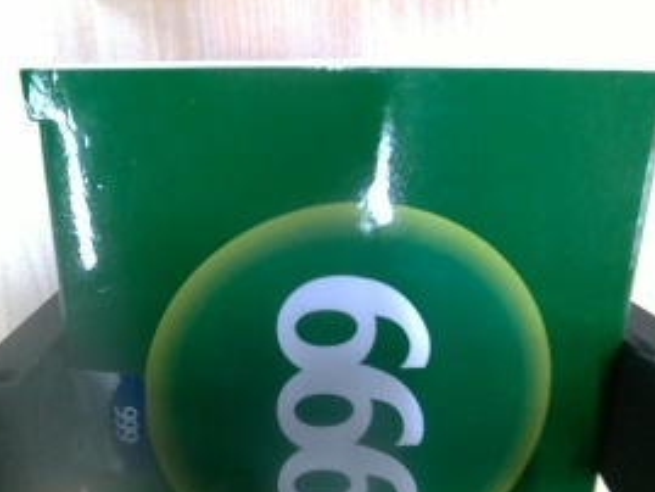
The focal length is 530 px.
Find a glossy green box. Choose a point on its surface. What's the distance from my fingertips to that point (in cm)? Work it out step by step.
Where the fingertips would meet: pixel (323, 300), depth: about 11.2 cm
Glossy green box: pixel (339, 222), depth: about 6.8 cm
Ahead = object depth - fingertip depth = 6.8 - 11.2 = -4.4 cm
Right of the fingertips: about -0.1 cm
Down from the fingertips: about -1.3 cm
Straight-line distance = sqrt(ahead^2 + right^2 + down^2) = sqrt((-4.4)^2 + (-0.1)^2 + (-1.3)^2) = 4.6 cm
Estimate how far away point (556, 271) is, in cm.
7.0
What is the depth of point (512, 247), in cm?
6.9
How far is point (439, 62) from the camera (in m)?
0.166
